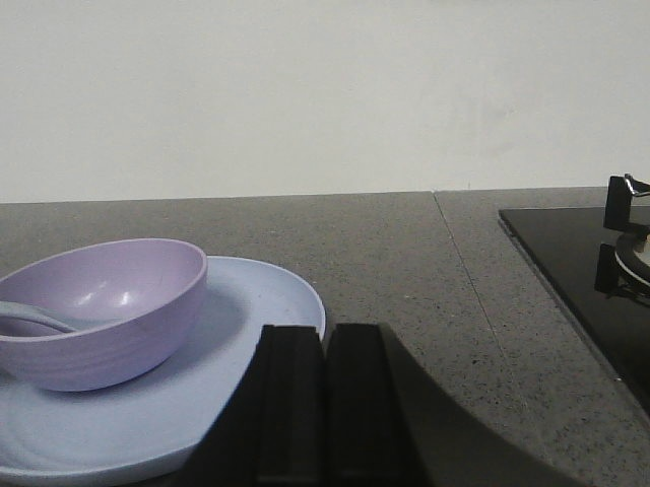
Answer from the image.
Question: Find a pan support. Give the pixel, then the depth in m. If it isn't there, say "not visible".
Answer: (625, 203), 0.43 meters

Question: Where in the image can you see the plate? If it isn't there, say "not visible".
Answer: (245, 325)

